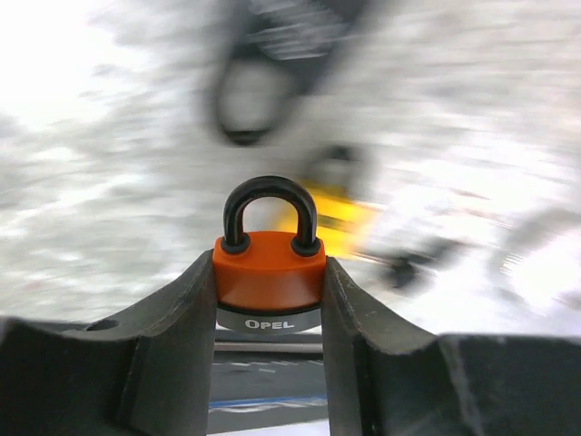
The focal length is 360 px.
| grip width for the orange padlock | 42 millimetres. |
